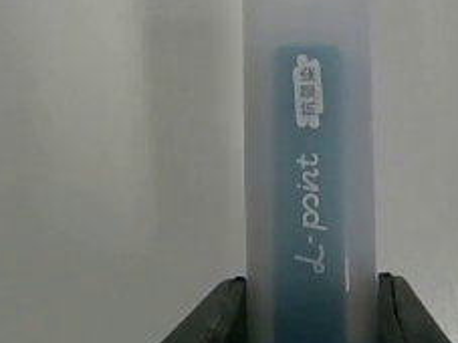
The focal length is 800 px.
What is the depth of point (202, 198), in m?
0.202
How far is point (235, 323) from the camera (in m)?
0.120
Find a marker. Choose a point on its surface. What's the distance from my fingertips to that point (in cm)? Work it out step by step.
Where the fingertips would meet: pixel (314, 294), depth ~ 14.9 cm
Marker: pixel (309, 156), depth ~ 13.6 cm
Ahead = object depth - fingertip depth = 13.6 - 14.9 = -1.3 cm
Right of the fingertips ~ 0.0 cm
Down from the fingertips ~ -2.5 cm
Straight-line distance = sqrt(ahead**2 + right**2 + down**2) = sqrt((-1.3)**2 + 0.0**2 + (-2.5)**2) = 2.8 cm
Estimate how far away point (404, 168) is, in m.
0.209
